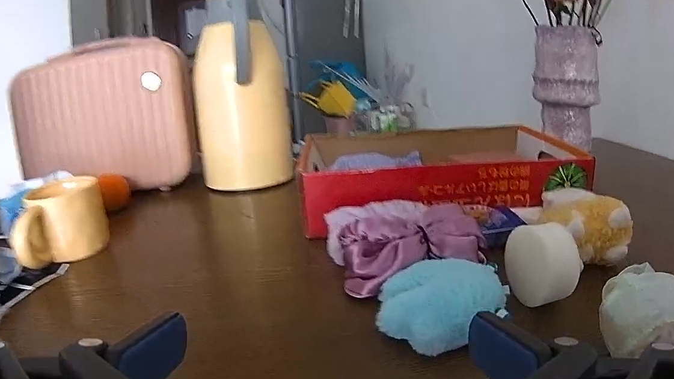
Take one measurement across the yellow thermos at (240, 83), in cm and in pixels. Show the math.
Real size ≈ 13.6 cm
Edges: (193, 89), (284, 78)
Size in pixels = √((284 - 193)² + (89 - 78)²) = 92 px
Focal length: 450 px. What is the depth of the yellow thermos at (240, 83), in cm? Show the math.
Depth = focal length · real size / size in pixels = 450 · 13.6 / 92 = 66.5 cm
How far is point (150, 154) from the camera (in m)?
0.66
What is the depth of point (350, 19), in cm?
311.7
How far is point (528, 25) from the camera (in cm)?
117.6
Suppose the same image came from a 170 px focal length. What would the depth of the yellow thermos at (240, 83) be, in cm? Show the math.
Depth = focal length · real size / size in pixels = 170 · 13.6 / 92 = 25.1 cm
